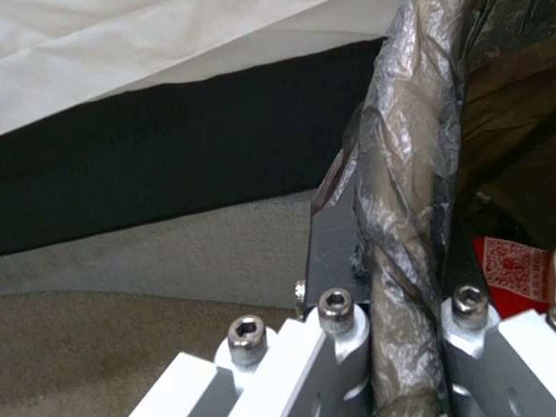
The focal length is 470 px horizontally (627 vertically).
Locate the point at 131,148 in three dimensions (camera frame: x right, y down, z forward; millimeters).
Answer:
(-131, -42, 442)

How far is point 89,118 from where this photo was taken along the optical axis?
0.419 m

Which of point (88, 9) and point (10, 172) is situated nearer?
point (88, 9)

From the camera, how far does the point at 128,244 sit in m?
0.615

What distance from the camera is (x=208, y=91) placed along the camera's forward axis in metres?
0.406

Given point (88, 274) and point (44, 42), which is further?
point (88, 274)

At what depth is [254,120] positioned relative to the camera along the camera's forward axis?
42.7cm

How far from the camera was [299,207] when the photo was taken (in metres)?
0.507

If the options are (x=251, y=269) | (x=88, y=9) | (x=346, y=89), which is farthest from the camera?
(x=251, y=269)

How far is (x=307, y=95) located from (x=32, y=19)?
8.16 inches

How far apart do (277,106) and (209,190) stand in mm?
109

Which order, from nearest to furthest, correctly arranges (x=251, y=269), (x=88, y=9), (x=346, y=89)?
(x=88, y=9) < (x=346, y=89) < (x=251, y=269)

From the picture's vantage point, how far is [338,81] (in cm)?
39.9

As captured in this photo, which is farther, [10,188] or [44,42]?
[10,188]

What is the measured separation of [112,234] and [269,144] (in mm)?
263

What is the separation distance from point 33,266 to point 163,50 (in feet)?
1.515

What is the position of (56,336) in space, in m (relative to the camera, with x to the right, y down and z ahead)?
(-0.304, 0.131, 0.705)

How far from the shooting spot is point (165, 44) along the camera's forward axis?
323 mm

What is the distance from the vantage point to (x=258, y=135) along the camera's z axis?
439 millimetres

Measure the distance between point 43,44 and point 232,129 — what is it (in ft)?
0.529

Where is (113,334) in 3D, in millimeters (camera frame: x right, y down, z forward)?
(-223, 129, 691)

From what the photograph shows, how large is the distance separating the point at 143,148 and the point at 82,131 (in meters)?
0.050

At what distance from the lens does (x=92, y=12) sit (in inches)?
11.89
